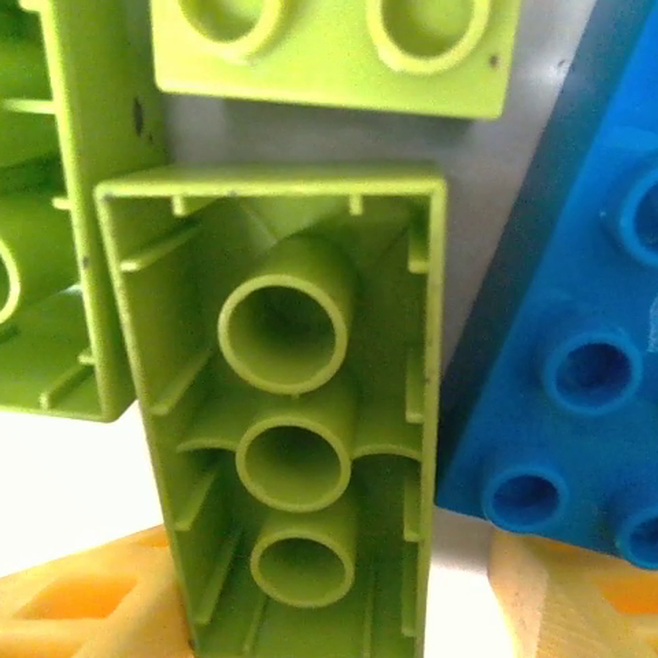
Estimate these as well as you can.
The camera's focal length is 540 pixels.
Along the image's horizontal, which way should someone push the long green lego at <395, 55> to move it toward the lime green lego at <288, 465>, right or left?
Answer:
left
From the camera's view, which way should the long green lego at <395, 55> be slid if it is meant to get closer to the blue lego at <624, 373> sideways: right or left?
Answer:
right
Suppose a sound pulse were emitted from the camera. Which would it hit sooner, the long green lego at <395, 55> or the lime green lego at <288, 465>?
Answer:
the long green lego
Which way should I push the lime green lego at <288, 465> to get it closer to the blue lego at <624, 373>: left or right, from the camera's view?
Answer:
right
